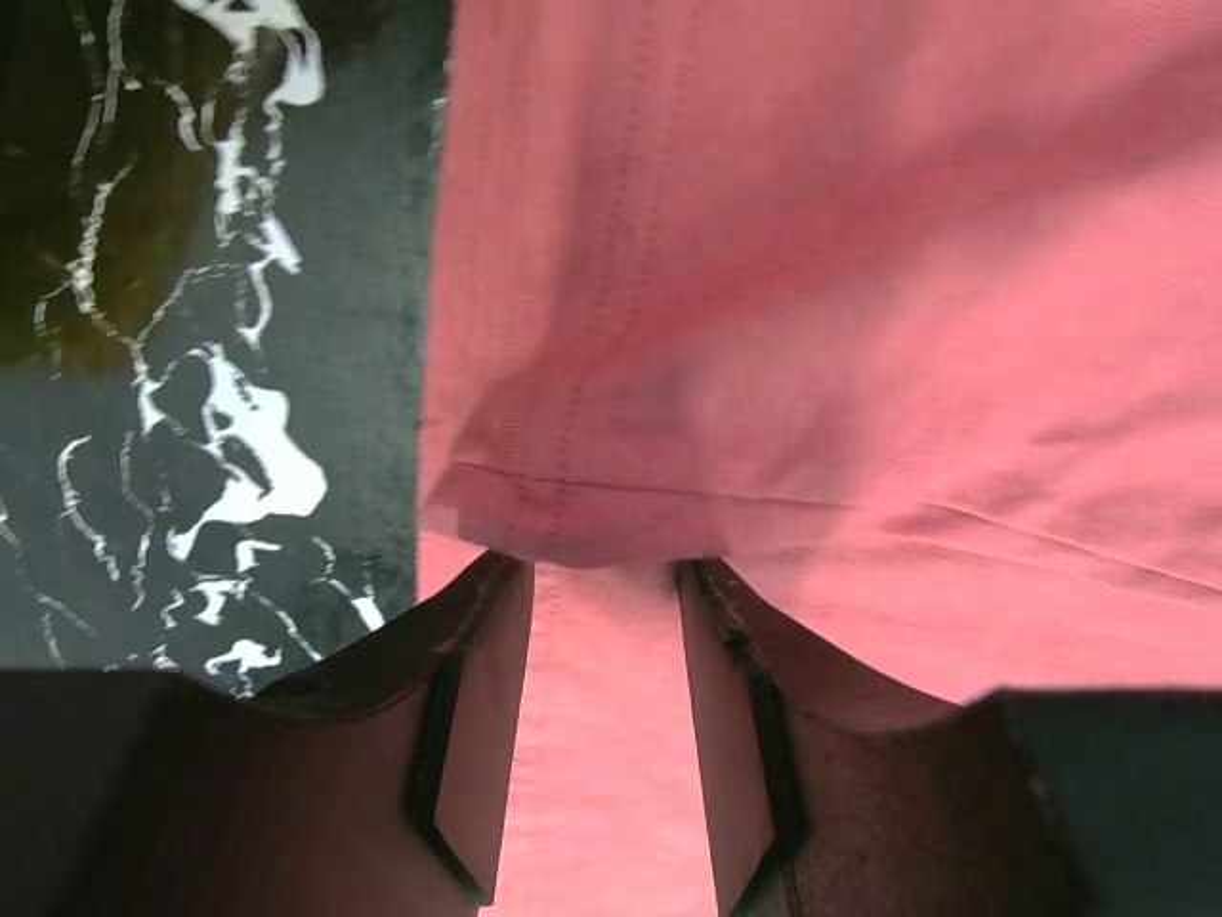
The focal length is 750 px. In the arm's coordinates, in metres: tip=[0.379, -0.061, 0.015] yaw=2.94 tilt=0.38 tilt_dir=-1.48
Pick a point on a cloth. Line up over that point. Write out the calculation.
Cloth: at (825, 295)
Where the gripper would land: (607, 547)
Gap right in the picture ~ 0.037 m
Gap up in the picture ~ 0.053 m
Picture right, in the arm's axes = (cos(yaw), sin(yaw)) = (cos(2.94), sin(2.94)) = (-0.980, 0.200)
Picture up, in the arm's axes = (-sin(yaw), cos(yaw)) = (-0.200, -0.980)
Move = gap right * picture right + gap up * picture up = 0.037 * (-0.980, 0.200) + 0.053 * (-0.200, -0.980) = (-0.047, -0.045) m
Goal = tip + move = (0.379, -0.061) + (-0.047, -0.045) = (0.332, -0.106) m
Distance to move = sqrt((-0.047)**2 + (-0.045)**2) = 0.065 m
Lined up to begin with (within 0.02 m)? 0.065 >= 0.02, so no
